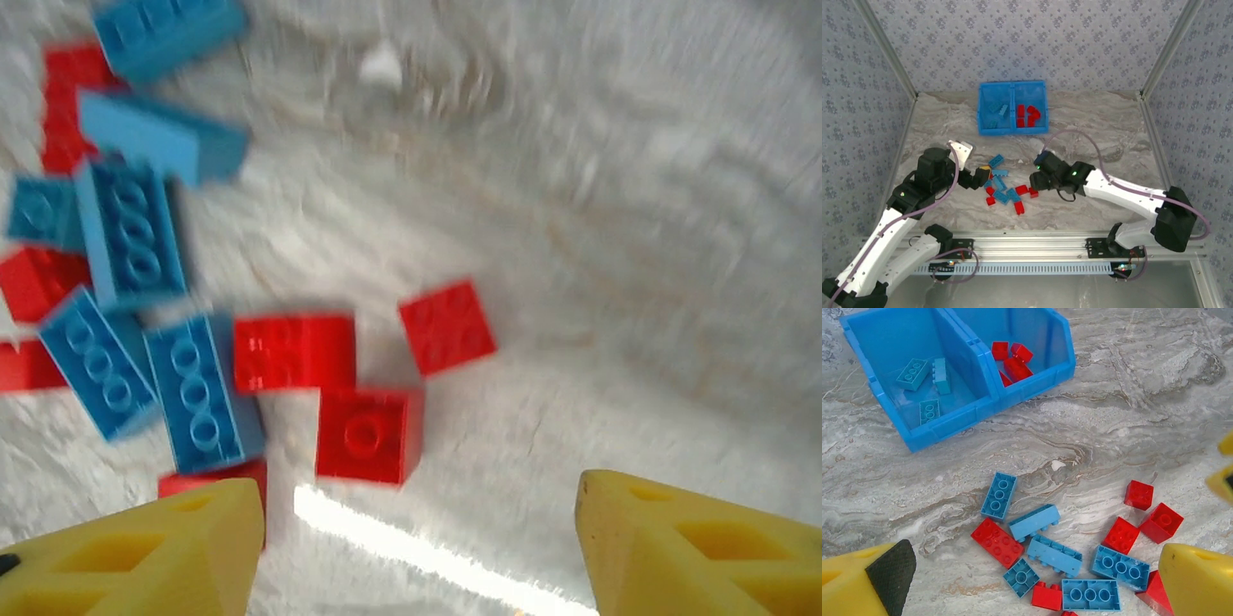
Is the point at (245, 190) nearer to the camera than the red brick located at (367, 437), or the other way round? Answer: the red brick located at (367, 437)
Depth reading at the point at (424, 397)? Answer: 21.0 centimetres
Guess how far the point at (642, 304) is from the lens. Answer: 20.0 centimetres
Distance of the point at (642, 590) from the lens? Answer: 6.9 centimetres
Camera distance of the point at (783, 545)? Answer: 6.3 centimetres
So how far away from us is the point at (117, 424) in this picture? Answer: 21.7 centimetres
Can you tell how far the point at (662, 286) is from the camera? Answer: 19.9 centimetres
Straight-line distance, the red brick located at (367, 437) to the point at (642, 590)? Answer: 12.0 centimetres
